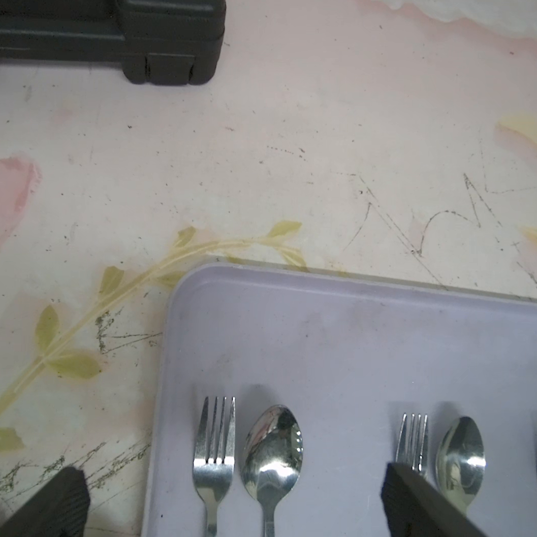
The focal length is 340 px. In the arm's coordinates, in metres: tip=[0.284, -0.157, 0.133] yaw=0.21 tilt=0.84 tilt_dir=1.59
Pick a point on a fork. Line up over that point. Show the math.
Fork: at (216, 435)
Spot straight below the gripper: (197, 455)
Error right in the picture ≈ 0.010 m
Error up in the picture ≈ 0.010 m
Picture right, in the arm's axes = (cos(yaw), sin(yaw)) = (cos(0.21), sin(0.21)) = (0.978, 0.208)
Picture up, in the arm's axes = (-sin(yaw), cos(yaw)) = (-0.208, 0.978)
Move = error right * picture right + error up * picture up = 0.010 * (0.978, 0.208) + 0.010 * (-0.208, 0.978) = (0.008, 0.012) m
Goal = tip + move = (0.284, -0.157) + (0.008, 0.012) = (0.292, -0.145) m
Distance to move = sqrt(0.008^2 + 0.012^2) = 0.014 m
Lined up before moving (within 0.02 m)? 0.014 < 0.02, so yes
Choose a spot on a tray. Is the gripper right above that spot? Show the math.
Tray: at (358, 352)
Spot straight below the gripper: (197, 455)
Error right in the picture ≈ 0.111 m
Error up in the picture ≈ 0.059 m
Picture right, in the arm's axes = (cos(yaw), sin(yaw)) = (cos(0.21), sin(0.21)) = (0.978, 0.208)
Picture up, in the arm's axes = (-sin(yaw), cos(yaw)) = (-0.208, 0.978)
Move = error right * picture right + error up * picture up = 0.111 * (0.978, 0.208) + 0.059 * (-0.208, 0.978) = (0.096, 0.081) m
Goal = tip + move = (0.284, -0.157) + (0.096, 0.081) = (0.380, -0.076) m
Distance to move = sqrt(0.096^2 + 0.081^2) = 0.126 m
Lined up (within 0.02 m)? 0.126 >= 0.02, so no
